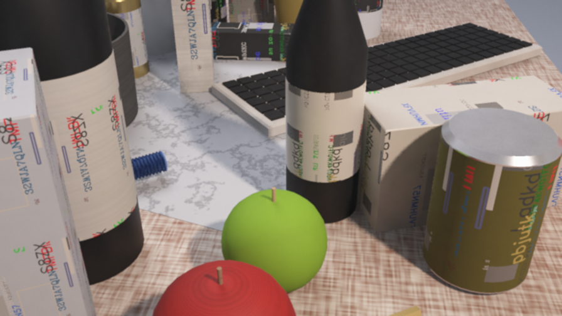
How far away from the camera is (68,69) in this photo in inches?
12.80

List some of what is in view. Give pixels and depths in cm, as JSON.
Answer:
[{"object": "keyboard", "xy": [386, 69], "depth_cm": 69.8}, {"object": "can", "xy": [489, 198], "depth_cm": 34.7}]

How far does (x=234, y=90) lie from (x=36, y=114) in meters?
0.451

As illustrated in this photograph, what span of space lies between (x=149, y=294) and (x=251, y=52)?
1.451ft

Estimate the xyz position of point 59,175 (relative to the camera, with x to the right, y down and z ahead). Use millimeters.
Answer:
(-101, 8, 258)

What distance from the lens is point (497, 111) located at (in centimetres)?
38.6

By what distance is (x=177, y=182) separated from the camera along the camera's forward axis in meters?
0.511

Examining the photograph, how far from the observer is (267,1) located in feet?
2.871

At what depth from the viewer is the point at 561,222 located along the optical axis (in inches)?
18.04

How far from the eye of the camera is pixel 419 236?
444 millimetres

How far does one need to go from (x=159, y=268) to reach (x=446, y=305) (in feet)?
0.671

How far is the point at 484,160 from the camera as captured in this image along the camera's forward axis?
33.8 cm

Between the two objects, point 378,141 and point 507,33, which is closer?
point 378,141

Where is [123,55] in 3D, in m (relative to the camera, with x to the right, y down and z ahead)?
(-0.160, -0.104, 0.574)

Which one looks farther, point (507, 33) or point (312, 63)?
point (507, 33)

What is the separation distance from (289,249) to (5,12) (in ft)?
0.683

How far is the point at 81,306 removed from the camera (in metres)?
0.241

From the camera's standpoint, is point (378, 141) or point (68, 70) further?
point (378, 141)
